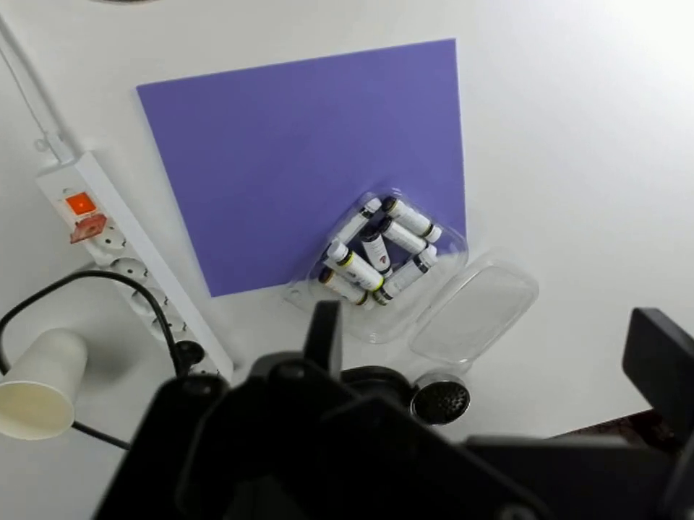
1. Say which is nearer to the lens: the white table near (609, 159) or the power strip.
the power strip
2. I'm about to grab the paper cup. How wide is it?
83 mm
3. Need depth of the round metal drip tray from the camera.
789 mm
